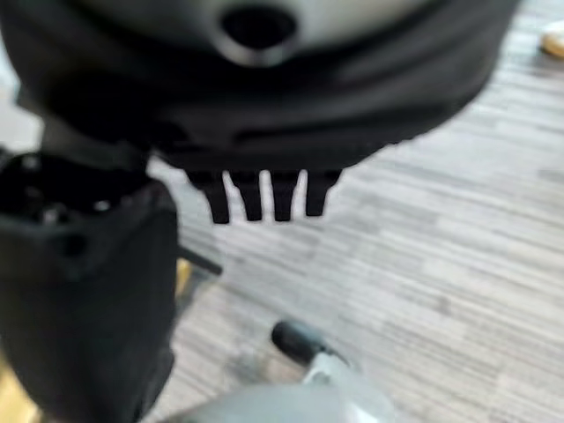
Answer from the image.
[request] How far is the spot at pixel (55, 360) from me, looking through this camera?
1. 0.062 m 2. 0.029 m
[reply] 1
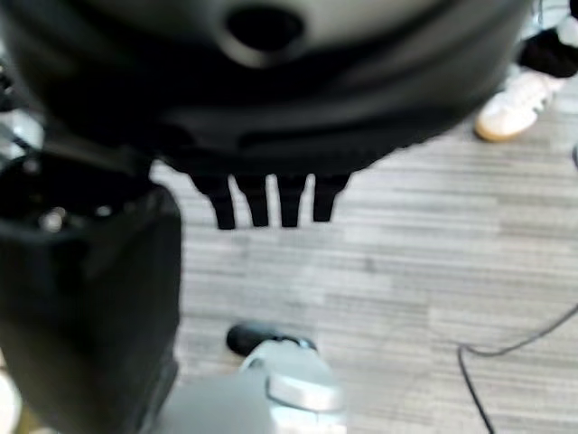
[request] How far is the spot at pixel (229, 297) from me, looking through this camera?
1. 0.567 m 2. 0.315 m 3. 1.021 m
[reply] 1
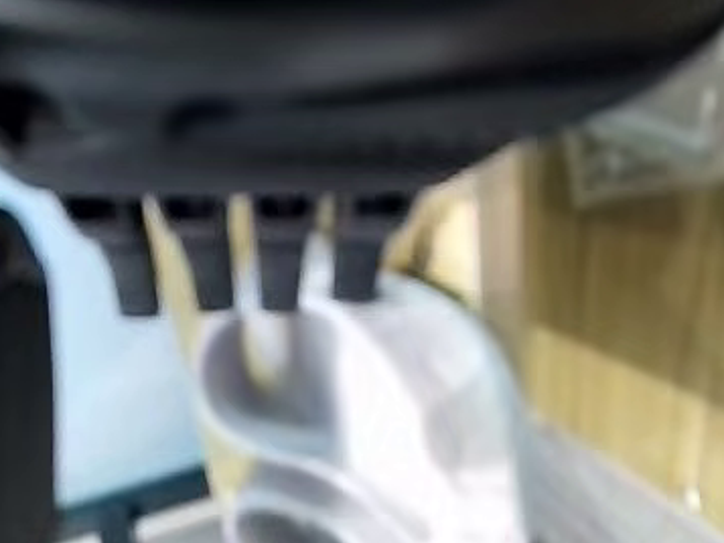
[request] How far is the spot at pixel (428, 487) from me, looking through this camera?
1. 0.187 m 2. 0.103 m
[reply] 1
